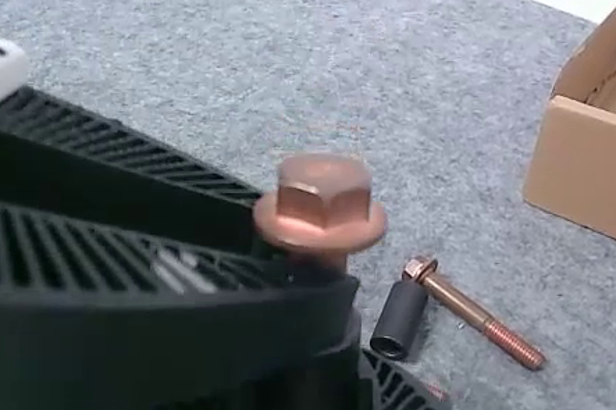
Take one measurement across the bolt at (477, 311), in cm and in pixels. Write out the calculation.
Physical size ≈ 7.5 cm
Edge pixels: (409, 261), (543, 360)
Size in pixels = √((543 − 409)² + (360 − 261)²) = 167 px
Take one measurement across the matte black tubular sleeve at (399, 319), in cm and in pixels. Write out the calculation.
Physical size ≈ 1.8 cm
Edge pixels: (381, 312), (418, 327)
Size in pixels = √((418 − 381)² + (327 − 312)²) = 40 px
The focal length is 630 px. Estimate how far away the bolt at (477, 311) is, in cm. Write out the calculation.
Depth = focal length × physical size / size in pixels = 630 × 7.5 / 167 = 28.3 cm
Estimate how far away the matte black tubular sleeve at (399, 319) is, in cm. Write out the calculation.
Depth = focal length × physical size / size in pixels = 630 × 1.8 / 40 = 28.4 cm
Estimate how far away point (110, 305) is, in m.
0.072
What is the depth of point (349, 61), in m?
0.445
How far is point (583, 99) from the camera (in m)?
0.390
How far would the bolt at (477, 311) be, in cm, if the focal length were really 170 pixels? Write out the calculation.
Depth = focal length × physical size / size in pixels = 170 × 7.5 / 167 = 7.6 cm
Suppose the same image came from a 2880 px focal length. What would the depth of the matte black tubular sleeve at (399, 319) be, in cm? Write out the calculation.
Depth = focal length × physical size / size in pixels = 2880 × 1.8 / 40 = 129.6 cm
